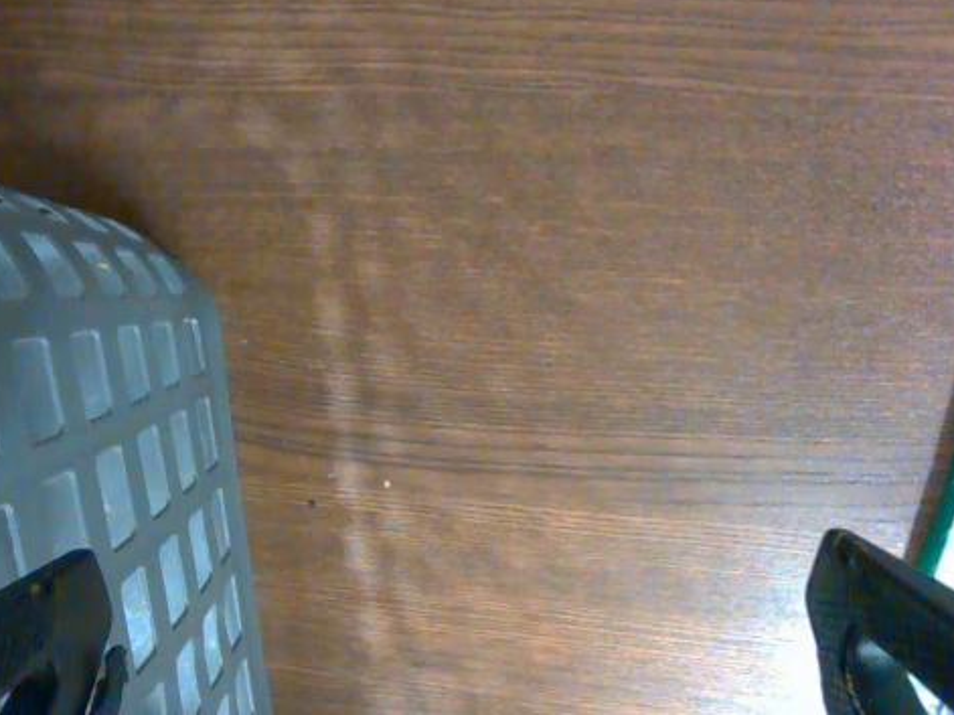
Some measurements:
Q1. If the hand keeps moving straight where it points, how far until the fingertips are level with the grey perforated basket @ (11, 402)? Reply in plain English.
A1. The approach-axis offset between the TCP and the grey perforated basket is 6.0 centimetres.

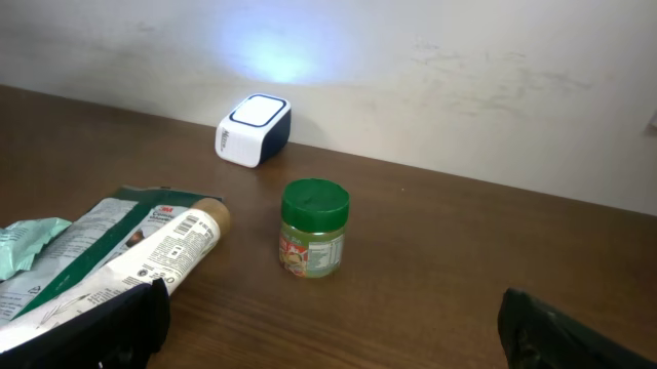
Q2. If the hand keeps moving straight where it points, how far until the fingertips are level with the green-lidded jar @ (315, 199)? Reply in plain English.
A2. The approach-axis offset between the TCP and the green-lidded jar is 21.1 centimetres.

